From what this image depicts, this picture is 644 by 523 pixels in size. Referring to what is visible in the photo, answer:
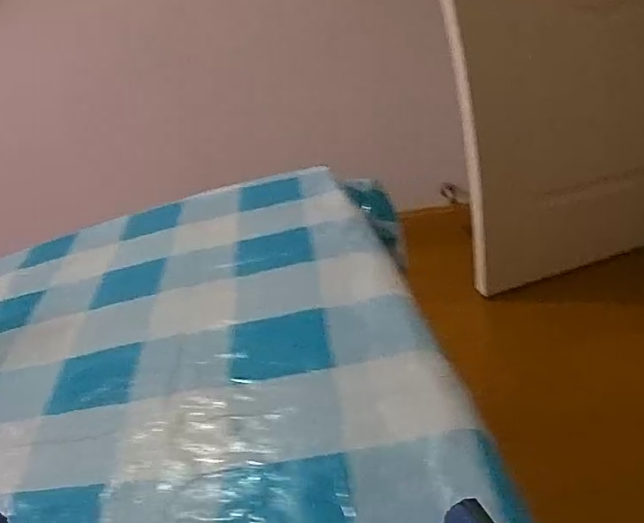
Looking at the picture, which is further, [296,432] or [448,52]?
[448,52]

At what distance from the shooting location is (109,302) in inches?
14.71

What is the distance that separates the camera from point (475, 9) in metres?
0.943

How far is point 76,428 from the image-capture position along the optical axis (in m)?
0.259

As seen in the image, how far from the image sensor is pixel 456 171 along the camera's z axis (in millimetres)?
1523

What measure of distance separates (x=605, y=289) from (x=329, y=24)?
96.0 centimetres

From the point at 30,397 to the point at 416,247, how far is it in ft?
4.403

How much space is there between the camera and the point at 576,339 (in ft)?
3.651

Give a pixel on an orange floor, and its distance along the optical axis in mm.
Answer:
[618, 392], 965 mm

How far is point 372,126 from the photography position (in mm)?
1456

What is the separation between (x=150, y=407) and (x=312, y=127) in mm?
1269

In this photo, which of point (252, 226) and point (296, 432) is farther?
point (252, 226)

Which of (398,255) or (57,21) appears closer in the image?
(398,255)

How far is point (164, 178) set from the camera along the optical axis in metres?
1.507

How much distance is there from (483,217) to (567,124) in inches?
11.81

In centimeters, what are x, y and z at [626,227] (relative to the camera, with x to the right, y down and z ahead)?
(81.5, -12.5, 127.2)

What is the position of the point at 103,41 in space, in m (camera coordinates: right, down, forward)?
(-0.558, -0.624, 1.290)

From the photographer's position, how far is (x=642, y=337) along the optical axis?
108.3 cm

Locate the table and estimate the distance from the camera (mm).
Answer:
(271, 340), 300 mm

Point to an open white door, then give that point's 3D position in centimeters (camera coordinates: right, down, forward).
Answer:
(566, 43), at (53.6, -48.5, 101.0)
